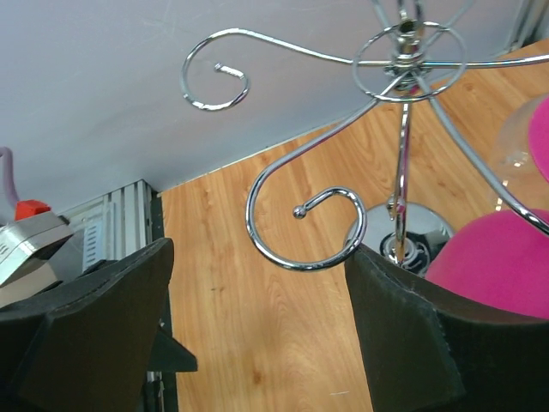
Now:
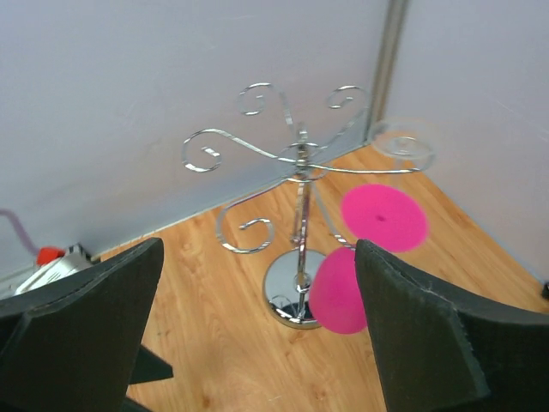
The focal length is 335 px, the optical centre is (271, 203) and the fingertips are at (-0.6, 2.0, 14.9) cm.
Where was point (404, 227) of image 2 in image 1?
out of view
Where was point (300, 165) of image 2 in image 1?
[403, 66]
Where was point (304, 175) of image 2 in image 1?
[409, 88]
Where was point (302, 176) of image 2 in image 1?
[406, 90]
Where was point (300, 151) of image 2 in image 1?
[404, 35]
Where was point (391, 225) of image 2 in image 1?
out of view
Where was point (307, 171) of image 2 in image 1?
[417, 77]
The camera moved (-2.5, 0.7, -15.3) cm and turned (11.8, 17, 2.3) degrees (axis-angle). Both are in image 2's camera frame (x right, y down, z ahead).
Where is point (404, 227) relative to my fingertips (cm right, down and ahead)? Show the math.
In image 1: out of view, so can't triangulate
Depth by eye ≈ 27.7 cm
Right of the camera = (x − centre x) × depth ÷ focal length = (404 − 271) × 27.7 ÷ 335 = 11.0 cm
Down from the camera = (y − centre y) × depth ÷ focal length = (227 − 203) × 27.7 ÷ 335 = 2.0 cm
Offset = (right, down, depth) − fingertips = (11.0, 2.0, 27.7) − (-0.6, 2.0, 14.9) = (11.6, 0.0, 12.8) cm
Is that point where the fingertips would close? no
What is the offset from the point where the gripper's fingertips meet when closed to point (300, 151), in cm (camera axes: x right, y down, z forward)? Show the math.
In image 1: (404, 35)
Lens distortion: small
With the camera's turn undone = (404, 35) rotated by (-11.8, -17, -2.3) degrees = (288, 119)
Disparity in y = 119 − 151 = -32 px
Pixels from centre = 119 − 203 = -84 px
Depth = (focal length × move down − pixels from centre × move ahead) ÷ disparity = (335 × 0.7 − (-84) × (-15.3)) ÷ (-32) = (234.5 − 1285.2) ÷ (-32) = -1050.7 ÷ (-32) = 32.8 cm
Right of the camera = (x − centre x) × depth ÷ focal length = (300 − 271) × 32.8 ÷ 335 = 2.8 cm
Down from the camera = (y − centre y) × depth ÷ focal length = (151 − 203) × 32.8 ÷ 335 = -5.1 cm
Offset = (right, down, depth) − fingertips = (2.8, -5.1, 32.8) − (-0.6, 2.0, 14.9) = (3.4, -7.1, 17.9) cm
Is that point where the fingertips would close? no
